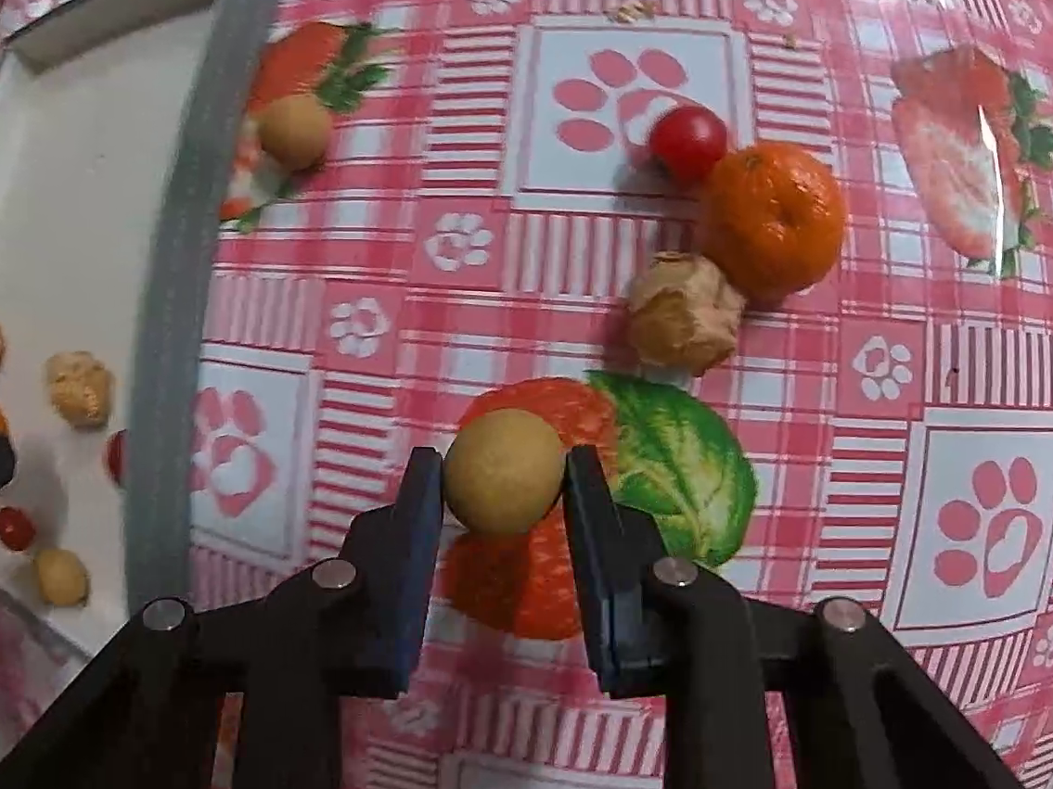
(1) To bring the camera into contact with one of the round tan-yellow fruit @ (506,461) or the small red tomato @ (687,139), which needs less travel?
(a) the small red tomato
(b) the round tan-yellow fruit
Solution: (b)
(2) One statement says the small red tomato @ (687,139) is right of the image centre; another says it is left. Which should be accepted, the first or the second?
(a) the second
(b) the first
Solution: (b)
(3) Is the round tan-yellow fruit @ (506,461) the wrong answer to 'which is more to the right in this image, the round tan-yellow fruit @ (506,461) or the small red tomato @ (687,139)?'
(a) no
(b) yes
Solution: (b)
(4) Sweeping upward from the bottom border of the picture, would the round tan-yellow fruit @ (506,461) be reached before the small red tomato @ (687,139)?
(a) no
(b) yes
Solution: (b)
